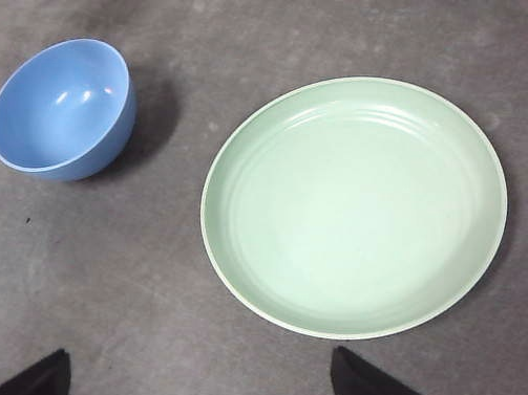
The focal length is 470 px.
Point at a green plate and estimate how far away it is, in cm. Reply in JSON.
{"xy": [354, 201], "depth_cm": 34.6}
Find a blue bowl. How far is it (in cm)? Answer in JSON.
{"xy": [62, 115], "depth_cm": 45.9}
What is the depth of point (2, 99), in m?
0.428
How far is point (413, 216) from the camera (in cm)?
32.9
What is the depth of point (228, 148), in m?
0.372
